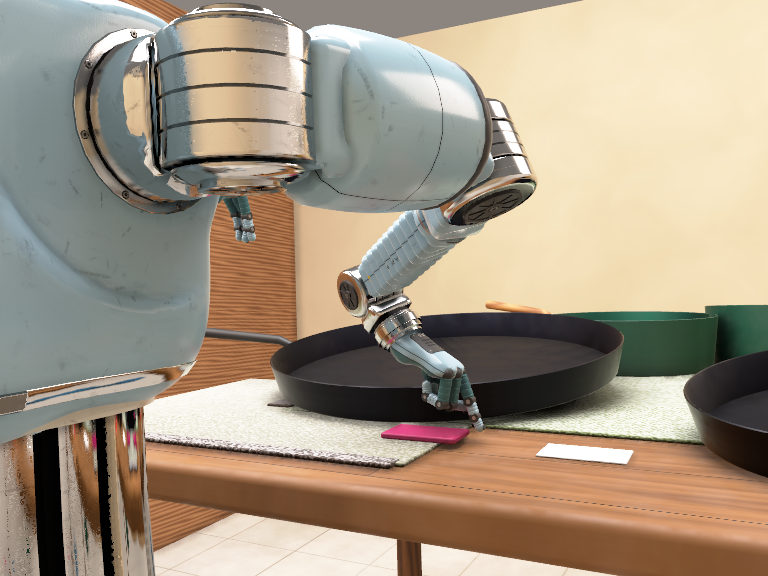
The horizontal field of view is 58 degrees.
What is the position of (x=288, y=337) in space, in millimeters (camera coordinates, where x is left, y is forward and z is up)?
(445, 3225, -230)

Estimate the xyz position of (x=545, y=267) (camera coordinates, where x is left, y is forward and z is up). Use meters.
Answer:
(-0.639, 2.742, 0.081)

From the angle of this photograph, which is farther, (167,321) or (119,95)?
(167,321)

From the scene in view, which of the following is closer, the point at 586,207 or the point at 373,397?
the point at 373,397

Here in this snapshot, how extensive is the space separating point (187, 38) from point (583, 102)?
8.221 ft

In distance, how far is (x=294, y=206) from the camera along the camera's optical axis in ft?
10.759

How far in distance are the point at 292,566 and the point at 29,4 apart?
2.206 meters

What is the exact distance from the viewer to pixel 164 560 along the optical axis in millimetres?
2391

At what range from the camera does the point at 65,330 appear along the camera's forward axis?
0.403 meters

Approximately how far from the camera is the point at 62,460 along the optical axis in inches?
17.02

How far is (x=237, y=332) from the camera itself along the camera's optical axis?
1422 millimetres

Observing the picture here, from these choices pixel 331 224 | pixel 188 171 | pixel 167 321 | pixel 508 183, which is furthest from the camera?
pixel 331 224

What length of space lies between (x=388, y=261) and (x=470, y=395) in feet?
0.665

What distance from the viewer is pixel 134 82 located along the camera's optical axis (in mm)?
410

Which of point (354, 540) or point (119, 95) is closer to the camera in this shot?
point (119, 95)

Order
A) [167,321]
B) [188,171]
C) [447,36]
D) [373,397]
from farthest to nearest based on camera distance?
1. [447,36]
2. [373,397]
3. [167,321]
4. [188,171]

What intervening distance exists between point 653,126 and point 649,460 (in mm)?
2066

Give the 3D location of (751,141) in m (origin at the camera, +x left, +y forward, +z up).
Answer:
(-1.276, 2.405, 0.509)

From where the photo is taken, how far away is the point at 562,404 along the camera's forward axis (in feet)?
3.549

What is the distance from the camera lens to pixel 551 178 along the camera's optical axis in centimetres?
272.3

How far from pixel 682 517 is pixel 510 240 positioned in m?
2.265

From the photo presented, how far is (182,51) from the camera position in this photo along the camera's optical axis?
0.387 meters

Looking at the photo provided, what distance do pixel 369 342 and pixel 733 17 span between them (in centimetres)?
187.8
